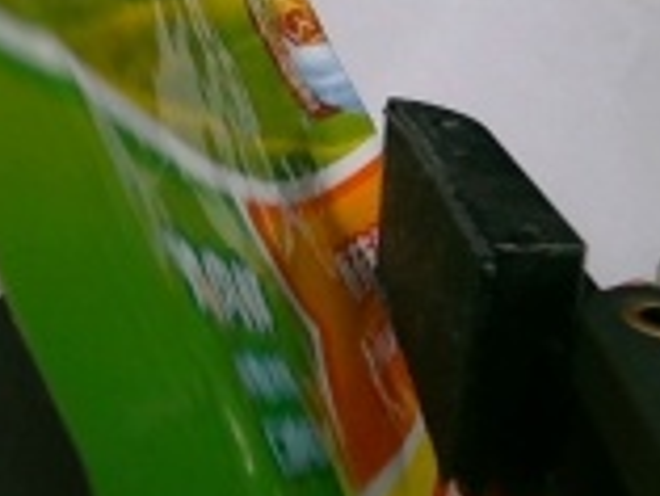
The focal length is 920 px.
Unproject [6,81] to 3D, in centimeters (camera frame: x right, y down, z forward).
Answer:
(-2.1, -1.1, 5.7)

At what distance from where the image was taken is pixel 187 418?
0.208 feet

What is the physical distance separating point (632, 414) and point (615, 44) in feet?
1.26

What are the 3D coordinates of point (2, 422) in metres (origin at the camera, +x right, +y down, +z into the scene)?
(-0.024, 0.013, 0.066)

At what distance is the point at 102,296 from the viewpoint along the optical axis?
0.06 m

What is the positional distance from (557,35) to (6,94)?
1.262 feet

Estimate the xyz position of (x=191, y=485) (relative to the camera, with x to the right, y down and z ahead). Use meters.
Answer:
(-0.010, 0.016, 0.063)

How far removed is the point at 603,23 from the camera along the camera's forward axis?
430mm

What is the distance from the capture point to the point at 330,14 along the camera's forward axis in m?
0.36

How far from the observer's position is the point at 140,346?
6.2 cm

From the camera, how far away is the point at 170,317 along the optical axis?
2.51 inches

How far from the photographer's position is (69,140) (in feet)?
0.20

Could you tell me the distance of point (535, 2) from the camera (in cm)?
41.6

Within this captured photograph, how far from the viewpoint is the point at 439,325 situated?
0.294 feet
